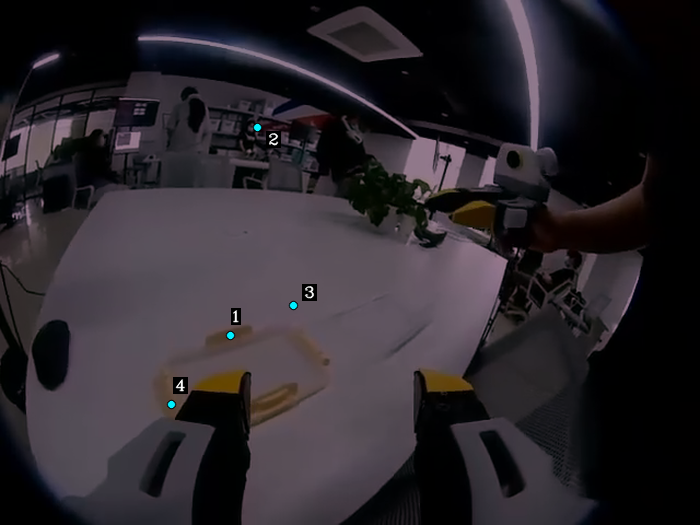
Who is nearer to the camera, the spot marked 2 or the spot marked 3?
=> spot marked 3
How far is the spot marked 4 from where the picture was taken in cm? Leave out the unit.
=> 14.6
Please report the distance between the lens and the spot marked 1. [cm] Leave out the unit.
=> 23.1
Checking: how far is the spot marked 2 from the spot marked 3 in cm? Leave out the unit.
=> 561.7
